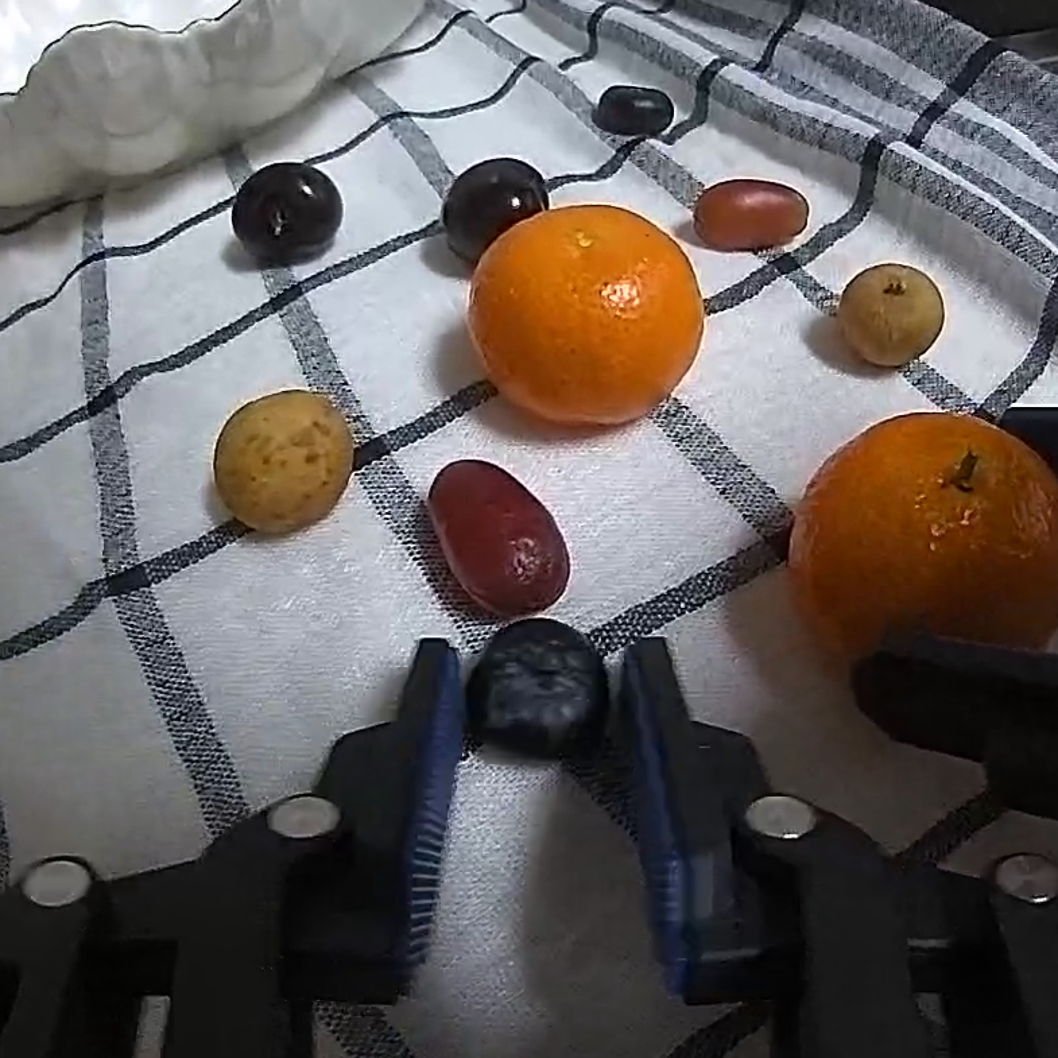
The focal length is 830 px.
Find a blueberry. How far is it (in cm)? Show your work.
Location: (537, 689)
Opposite edges: (538, 619), (538, 759)
Apparent span = 759 - 619 = 140 px
True span ~ 2.1 cm
Distance = focal length * true span / apparent span = 830 * 2.1 / 140 = 12.4 cm
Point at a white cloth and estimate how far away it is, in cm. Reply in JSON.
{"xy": [38, 561], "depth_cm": 14.9}
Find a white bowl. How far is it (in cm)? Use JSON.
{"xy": [119, 103], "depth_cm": 19.1}
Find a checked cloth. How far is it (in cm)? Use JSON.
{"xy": [11, 480], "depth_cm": 16.5}
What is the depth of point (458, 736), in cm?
11.1
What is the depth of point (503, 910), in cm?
10.6
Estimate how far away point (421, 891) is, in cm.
7.5
